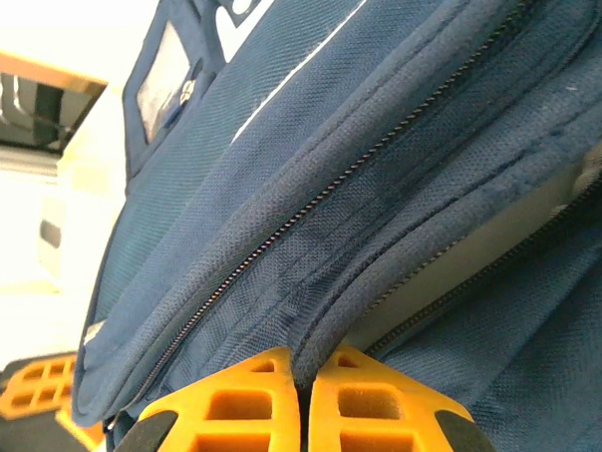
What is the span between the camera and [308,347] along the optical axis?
7.9 centimetres

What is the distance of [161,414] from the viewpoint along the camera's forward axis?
0.208 ft

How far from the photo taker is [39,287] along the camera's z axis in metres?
0.756

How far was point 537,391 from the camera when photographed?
4.25 inches

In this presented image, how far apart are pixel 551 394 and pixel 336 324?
7.4cm

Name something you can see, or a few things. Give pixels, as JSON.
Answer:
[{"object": "pale strip", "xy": [466, 252]}]

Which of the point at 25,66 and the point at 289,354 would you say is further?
the point at 25,66

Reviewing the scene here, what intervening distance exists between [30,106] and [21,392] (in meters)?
2.897

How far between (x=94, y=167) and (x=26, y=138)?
2758 mm

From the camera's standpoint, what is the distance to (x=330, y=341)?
0.256 ft

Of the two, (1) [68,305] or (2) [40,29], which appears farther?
(1) [68,305]

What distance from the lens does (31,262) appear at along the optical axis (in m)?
0.759

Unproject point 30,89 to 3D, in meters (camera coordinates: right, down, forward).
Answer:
(-1.741, -0.879, 2.512)

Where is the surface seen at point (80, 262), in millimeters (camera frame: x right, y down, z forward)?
(-305, 51, 541)

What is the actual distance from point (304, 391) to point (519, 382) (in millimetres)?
71

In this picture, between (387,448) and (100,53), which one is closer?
(387,448)

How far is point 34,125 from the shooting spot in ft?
8.543

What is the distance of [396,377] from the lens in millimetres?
75
